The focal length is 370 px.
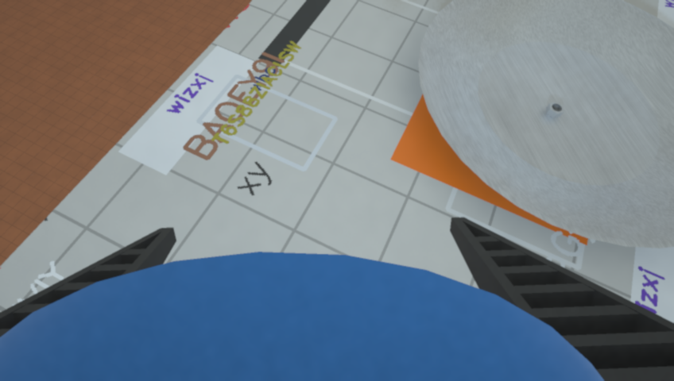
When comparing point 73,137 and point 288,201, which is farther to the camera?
point 73,137

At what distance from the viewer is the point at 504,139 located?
248 millimetres

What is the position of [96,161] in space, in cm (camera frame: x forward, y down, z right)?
(123.4, -9.6, -79.3)

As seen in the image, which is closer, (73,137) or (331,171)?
(331,171)

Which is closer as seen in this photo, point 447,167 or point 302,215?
point 302,215

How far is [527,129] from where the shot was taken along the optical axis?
254mm

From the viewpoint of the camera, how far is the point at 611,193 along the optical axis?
0.23 meters

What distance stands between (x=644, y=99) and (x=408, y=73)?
17.5 cm

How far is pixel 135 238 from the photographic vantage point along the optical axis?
8.04 inches

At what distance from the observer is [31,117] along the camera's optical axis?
1.29m

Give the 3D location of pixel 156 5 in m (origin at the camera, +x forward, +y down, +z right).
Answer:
(1.594, -0.787, -0.770)

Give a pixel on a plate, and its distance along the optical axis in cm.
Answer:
(599, 128), 25.8 cm

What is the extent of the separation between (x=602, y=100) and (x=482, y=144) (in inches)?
4.47

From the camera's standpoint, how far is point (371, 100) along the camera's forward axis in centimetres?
26.1

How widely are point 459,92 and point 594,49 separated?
0.427ft

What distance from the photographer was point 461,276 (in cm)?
20.7

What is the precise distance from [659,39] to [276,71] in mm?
290

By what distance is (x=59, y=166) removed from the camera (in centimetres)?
121.7
